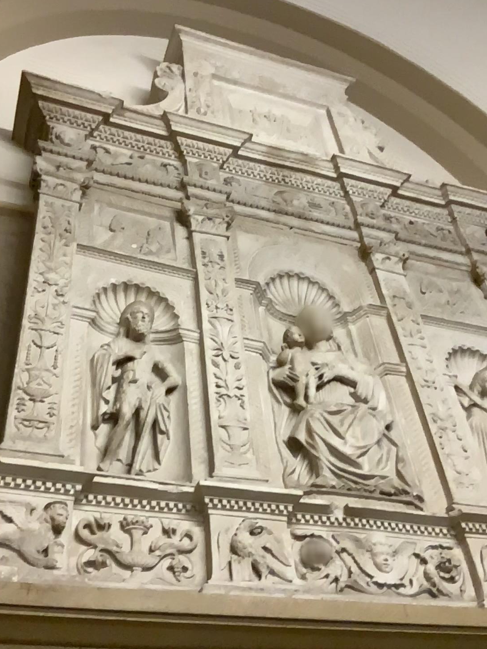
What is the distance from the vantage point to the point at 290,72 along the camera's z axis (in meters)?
3.83

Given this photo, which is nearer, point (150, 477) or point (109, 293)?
point (150, 477)

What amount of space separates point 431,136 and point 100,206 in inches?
98.5

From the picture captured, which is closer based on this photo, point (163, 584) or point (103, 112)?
point (163, 584)

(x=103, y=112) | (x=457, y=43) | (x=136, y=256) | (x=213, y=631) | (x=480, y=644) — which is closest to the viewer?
(x=213, y=631)

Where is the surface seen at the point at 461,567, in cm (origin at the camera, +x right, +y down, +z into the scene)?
(61, 68, 204)

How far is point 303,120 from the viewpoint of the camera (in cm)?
356

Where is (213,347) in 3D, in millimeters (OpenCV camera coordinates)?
(-97, 74, 2338)

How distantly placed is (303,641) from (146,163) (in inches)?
76.4

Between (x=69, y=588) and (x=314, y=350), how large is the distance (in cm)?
130

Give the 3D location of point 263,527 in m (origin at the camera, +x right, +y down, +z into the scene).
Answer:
(0.05, 0.53, 1.90)

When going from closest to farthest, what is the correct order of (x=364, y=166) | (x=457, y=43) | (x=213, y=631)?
(x=213, y=631) → (x=364, y=166) → (x=457, y=43)

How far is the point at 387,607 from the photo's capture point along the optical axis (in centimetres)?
173

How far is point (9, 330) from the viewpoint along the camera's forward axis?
231 centimetres

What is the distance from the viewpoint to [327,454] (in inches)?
86.8

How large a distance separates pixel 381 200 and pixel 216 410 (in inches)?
63.1

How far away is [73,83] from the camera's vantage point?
9.99 feet

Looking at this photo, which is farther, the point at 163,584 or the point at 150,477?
the point at 150,477

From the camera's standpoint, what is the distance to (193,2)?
4148 mm

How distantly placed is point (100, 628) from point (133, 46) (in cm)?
331

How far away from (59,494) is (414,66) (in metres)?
3.58

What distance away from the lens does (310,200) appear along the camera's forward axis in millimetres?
3166

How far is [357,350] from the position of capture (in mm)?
2638
